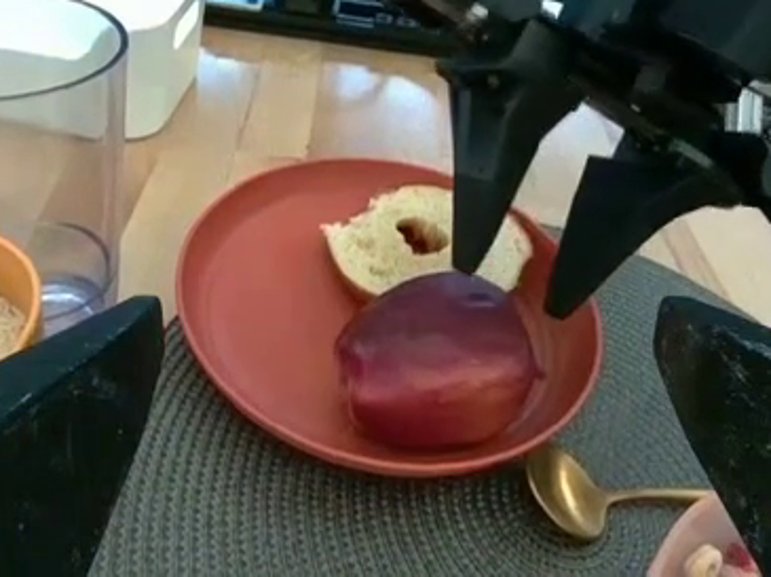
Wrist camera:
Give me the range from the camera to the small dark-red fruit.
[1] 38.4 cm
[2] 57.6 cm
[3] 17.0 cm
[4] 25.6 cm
[4]
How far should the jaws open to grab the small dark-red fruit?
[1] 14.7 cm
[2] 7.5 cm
[2]
